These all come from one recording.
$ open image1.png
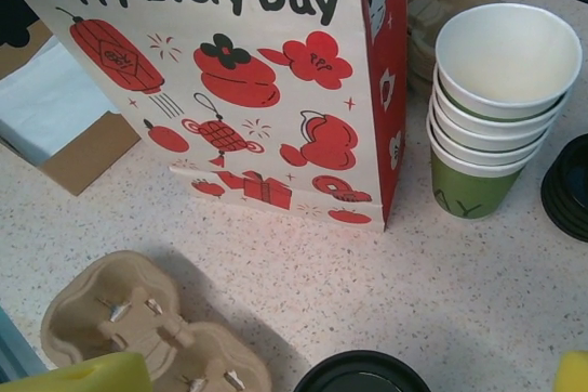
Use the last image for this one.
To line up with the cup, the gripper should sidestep right.
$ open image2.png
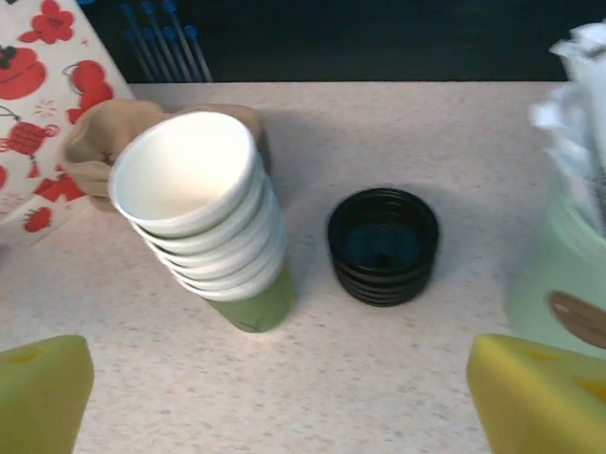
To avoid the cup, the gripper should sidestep right.
